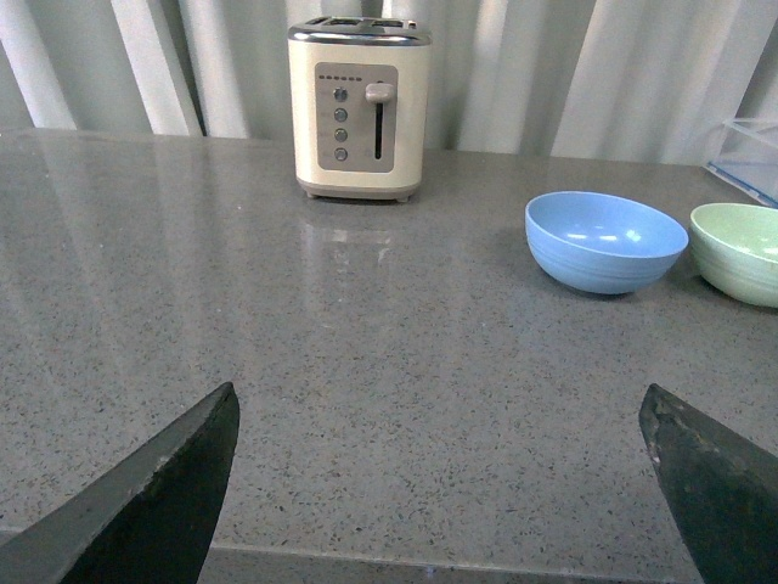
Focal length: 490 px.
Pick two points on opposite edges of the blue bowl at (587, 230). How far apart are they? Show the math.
Real span ≈ 11.5 cm
Edge pixels: (527, 233), (678, 254)
Span in the image = √((678 − 527)² + (254 − 233)²) = 152 px
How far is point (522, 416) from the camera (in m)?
0.295
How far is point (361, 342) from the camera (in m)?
0.352
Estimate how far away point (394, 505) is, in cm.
24.1
